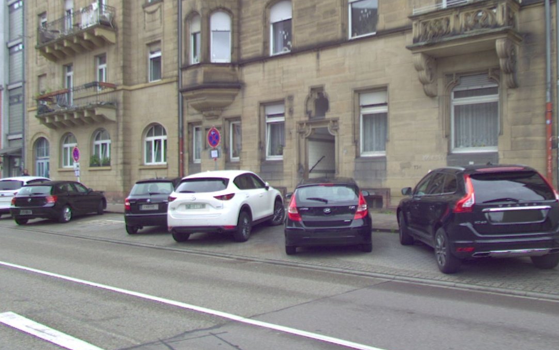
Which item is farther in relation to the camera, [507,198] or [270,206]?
[270,206]

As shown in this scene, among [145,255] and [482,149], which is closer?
[145,255]

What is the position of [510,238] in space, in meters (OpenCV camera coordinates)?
(3.30, 0.88, 7.26)

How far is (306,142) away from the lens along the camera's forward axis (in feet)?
59.3

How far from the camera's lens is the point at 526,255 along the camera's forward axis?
726 centimetres

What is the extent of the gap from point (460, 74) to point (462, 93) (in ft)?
2.87

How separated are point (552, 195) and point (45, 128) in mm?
27364

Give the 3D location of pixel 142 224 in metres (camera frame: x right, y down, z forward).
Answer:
(-3.60, 1.26, 13.84)

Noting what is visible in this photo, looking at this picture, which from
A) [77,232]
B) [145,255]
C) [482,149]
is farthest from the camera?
[77,232]

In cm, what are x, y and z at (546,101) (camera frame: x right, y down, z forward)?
(669, -179, 1267)

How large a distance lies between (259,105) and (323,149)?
2.89m

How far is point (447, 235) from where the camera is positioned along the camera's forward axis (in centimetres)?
801

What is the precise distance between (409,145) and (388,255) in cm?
586

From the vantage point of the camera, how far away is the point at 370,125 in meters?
16.9

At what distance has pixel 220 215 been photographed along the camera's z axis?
11643 millimetres

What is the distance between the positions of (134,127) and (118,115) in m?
1.00

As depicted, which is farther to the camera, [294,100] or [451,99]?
[294,100]

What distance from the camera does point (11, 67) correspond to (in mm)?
34859

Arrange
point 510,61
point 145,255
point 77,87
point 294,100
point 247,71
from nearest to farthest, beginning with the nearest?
point 145,255
point 510,61
point 294,100
point 247,71
point 77,87

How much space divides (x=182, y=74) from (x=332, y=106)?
6890mm

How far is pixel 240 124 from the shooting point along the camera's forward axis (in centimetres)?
1989

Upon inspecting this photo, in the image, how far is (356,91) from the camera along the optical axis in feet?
54.0

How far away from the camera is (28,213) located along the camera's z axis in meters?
17.3
